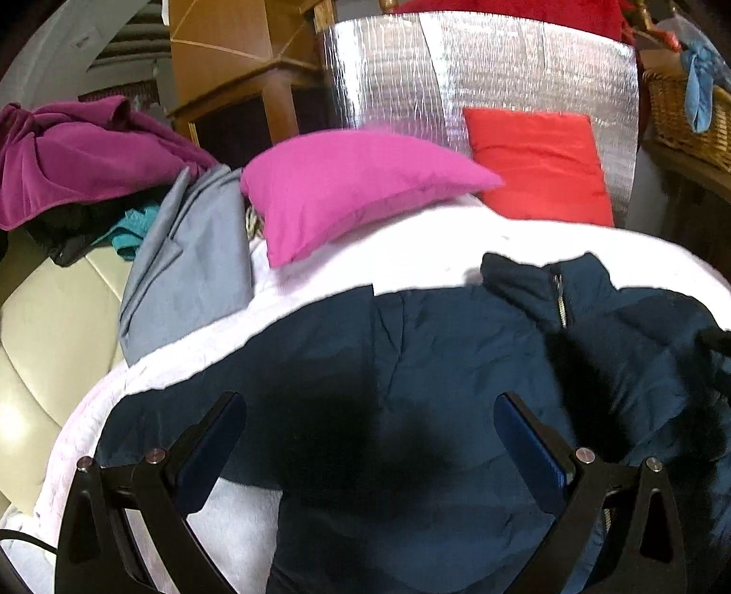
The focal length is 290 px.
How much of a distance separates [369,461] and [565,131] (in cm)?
90.9

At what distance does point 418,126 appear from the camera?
30.17 inches

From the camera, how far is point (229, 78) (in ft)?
1.878

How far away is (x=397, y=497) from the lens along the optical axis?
0.162 meters

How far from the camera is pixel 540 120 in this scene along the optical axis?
0.606 metres

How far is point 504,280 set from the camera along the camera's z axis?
30.8 centimetres

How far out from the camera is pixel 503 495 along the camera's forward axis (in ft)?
0.491

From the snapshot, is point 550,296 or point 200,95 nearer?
point 550,296

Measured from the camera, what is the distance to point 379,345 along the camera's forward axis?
10.88 inches

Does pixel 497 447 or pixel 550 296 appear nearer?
pixel 497 447

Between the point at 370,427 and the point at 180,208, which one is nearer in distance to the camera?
the point at 370,427

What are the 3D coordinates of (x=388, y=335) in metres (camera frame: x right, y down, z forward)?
(0.022, 0.038, 0.285)

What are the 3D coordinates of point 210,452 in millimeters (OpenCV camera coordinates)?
(-50, 49, 74)

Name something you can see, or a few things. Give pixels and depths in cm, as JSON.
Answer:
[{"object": "white bedcover", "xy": [415, 249], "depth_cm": 45.2}, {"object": "silver foil panel", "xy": [463, 69], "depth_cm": 62.1}]

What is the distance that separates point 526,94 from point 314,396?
941 millimetres

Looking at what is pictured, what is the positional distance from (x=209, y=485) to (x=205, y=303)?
0.410m

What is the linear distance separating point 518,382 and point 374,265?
289mm

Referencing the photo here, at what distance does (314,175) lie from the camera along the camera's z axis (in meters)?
0.382
